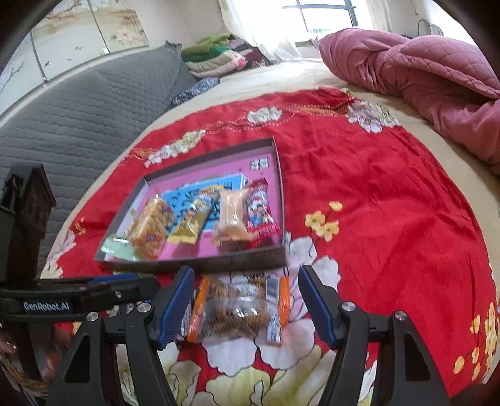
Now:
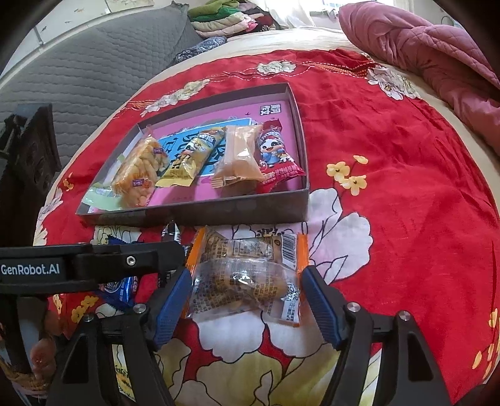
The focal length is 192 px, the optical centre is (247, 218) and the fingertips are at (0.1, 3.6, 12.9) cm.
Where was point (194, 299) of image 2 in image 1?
[202, 328]
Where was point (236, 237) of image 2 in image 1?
[233, 282]
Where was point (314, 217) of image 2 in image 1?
[294, 262]
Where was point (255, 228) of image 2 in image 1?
[247, 273]
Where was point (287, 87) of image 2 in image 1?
[273, 142]
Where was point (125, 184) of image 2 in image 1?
[141, 239]
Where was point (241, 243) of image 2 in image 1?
[234, 287]
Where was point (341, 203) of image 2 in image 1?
[316, 248]
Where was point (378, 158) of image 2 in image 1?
[353, 201]
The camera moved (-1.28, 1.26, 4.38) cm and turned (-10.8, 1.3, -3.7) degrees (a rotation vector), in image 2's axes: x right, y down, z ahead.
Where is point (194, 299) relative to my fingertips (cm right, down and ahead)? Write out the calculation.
In image 1: (202, 328)
Lens distortion: too large to triangulate
Depth by eye ≈ 11.2 cm
Right of the camera ≈ -3.4 cm
Down from the camera ≈ 5.2 cm
Offset = (right, down, depth) - fingertips = (-3.4, 5.2, 11.2) - (0.1, 3.6, 12.9) = (-3.5, 1.6, -1.7) cm
Between the fingers? maybe
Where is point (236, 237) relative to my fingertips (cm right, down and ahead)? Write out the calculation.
In image 1: (233, 282)
Lens distortion: small
Corrected for the turn = (233, 282) rotated by (10.8, -1.3, 3.7) degrees = (226, 243)
Shift in x = 226 - 236 = -10 px
Pixels from centre = 226 - 247 = -21 px
Depth = (focal length * move right - pixels from centre * move ahead) / shift = (192 * (-1.28) - (-21) * 4.38) / (-10) = (-245.76 - (-91.98)) / (-10) = -153.78 / (-10) = 15.4 cm
Right of the camera = (x - centre x) * depth / focal length = (236 - 247) * 15.4 / 192 = -0.9 cm
Down from the camera = (y - centre y) * depth / focal length = (237 - 218) * 15.4 / 192 = 1.5 cm
Offset = (right, down, depth) - fingertips = (-0.9, 1.5, 15.4) - (0.1, 3.6, 12.9) = (-1.0, -2.1, 2.5) cm
Between the fingers? no
